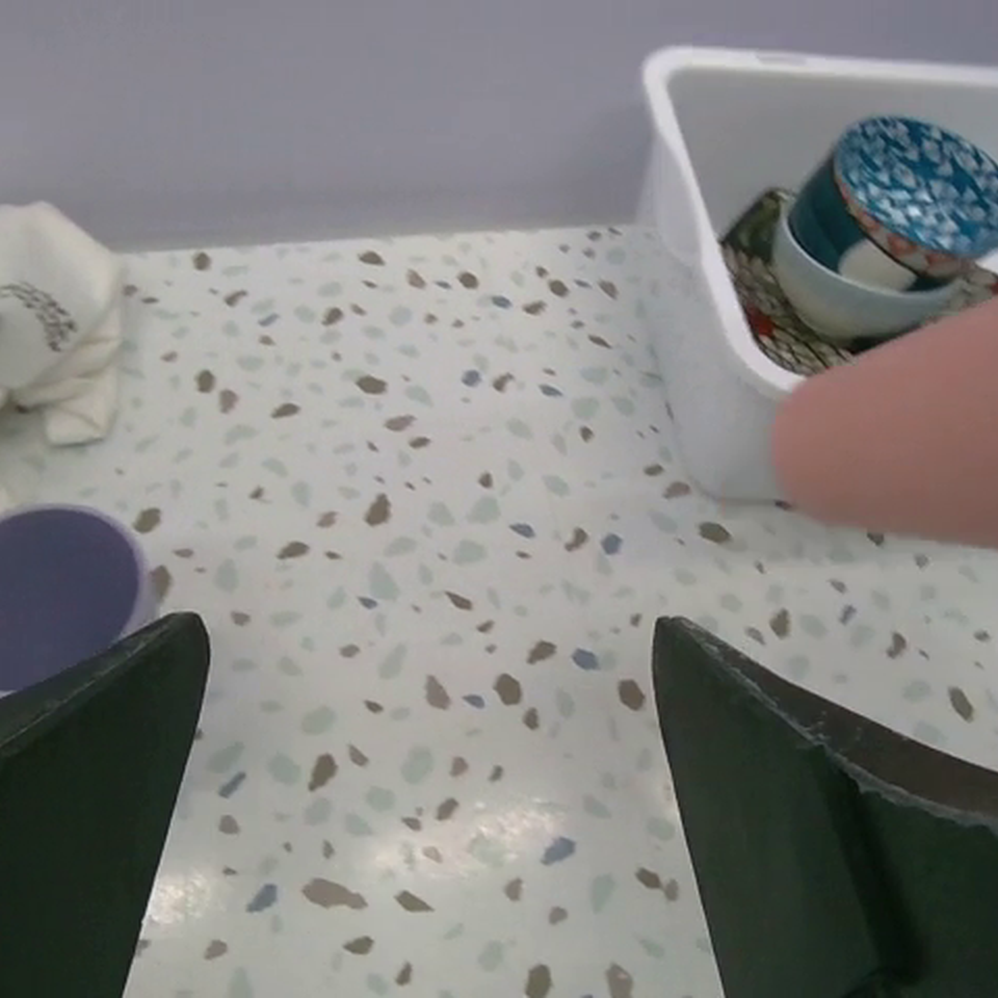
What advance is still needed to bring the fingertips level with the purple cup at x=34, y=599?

0.139 meters

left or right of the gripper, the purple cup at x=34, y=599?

left

